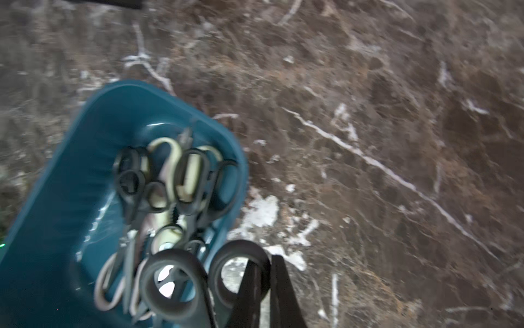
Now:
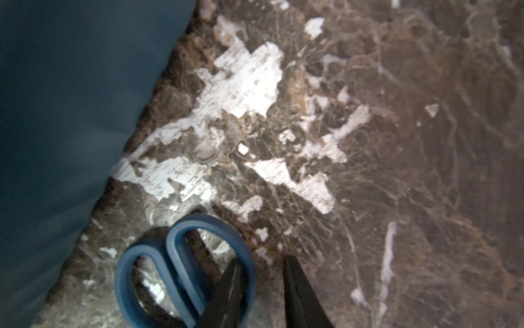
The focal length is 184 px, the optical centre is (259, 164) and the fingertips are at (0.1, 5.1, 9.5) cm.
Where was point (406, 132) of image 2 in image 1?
[336, 231]
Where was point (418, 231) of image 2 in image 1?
[348, 278]
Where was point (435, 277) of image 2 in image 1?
[361, 303]
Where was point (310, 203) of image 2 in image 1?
[294, 265]
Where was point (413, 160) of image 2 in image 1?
[341, 243]
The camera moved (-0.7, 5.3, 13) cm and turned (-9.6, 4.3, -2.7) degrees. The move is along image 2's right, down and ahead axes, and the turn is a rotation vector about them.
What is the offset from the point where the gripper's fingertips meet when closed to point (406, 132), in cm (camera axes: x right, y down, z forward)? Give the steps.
Same point in image 1: (336, 231)
Lens distortion: small
Corrected for the turn = (336, 231) rotated by (9.6, -4.3, 2.7) degrees = (315, 199)
Parallax in x = 315 - 406 = -91 px
Pixels from centre = 315 - 259 = 56 px
Depth = (focal length × move right - pixels from centre × move ahead) / parallax = (184 × (-0.7) - 56 × 13) / (-91) = (-128.8 - 728) / (-91) = -856.8 / (-91) = 9.4 cm
Right of the camera = (x - centre x) × depth / focal length = (406 - 259) × 9.4 / 184 = 7.5 cm
Down from the camera = (y - centre y) × depth / focal length = (132 - 164) × 9.4 / 184 = -1.6 cm
From the fingertips = (right, down, depth) - fingertips = (7.5, -1.6, 9.4) - (0.1, 5.1, 9.5) = (7.4, -6.7, -0.1) cm
Between the fingers? no
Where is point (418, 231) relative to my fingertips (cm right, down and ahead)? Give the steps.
Same point in image 1: (348, 278)
Lens distortion: small
Corrected for the turn = (348, 278) rotated by (9.6, -4.3, 2.7) degrees = (321, 240)
Parallax in x = 321 - 418 = -97 px
Pixels from centre = 321 - 259 = 62 px
Depth = (focal length × move right - pixels from centre × move ahead) / parallax = (184 × (-0.7) - 62 × 13) / (-97) = (-128.8 - 806) / (-97) = -934.8 / (-97) = 9.6 cm
Right of the camera ≈ 8.3 cm
Down from the camera ≈ 3.3 cm
From the fingertips = (right, down, depth) - fingertips = (8.3, 3.3, 9.6) - (0.1, 5.1, 9.5) = (8.2, -1.8, 0.1) cm
Between the fingers? no
